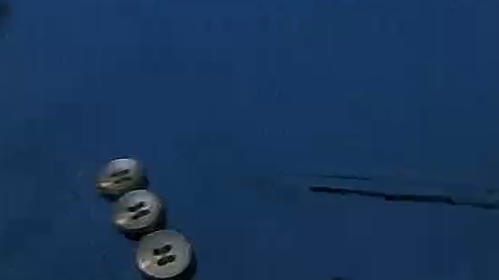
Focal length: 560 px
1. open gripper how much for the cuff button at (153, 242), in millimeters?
14 millimeters
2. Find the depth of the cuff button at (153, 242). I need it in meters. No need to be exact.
0.14 meters
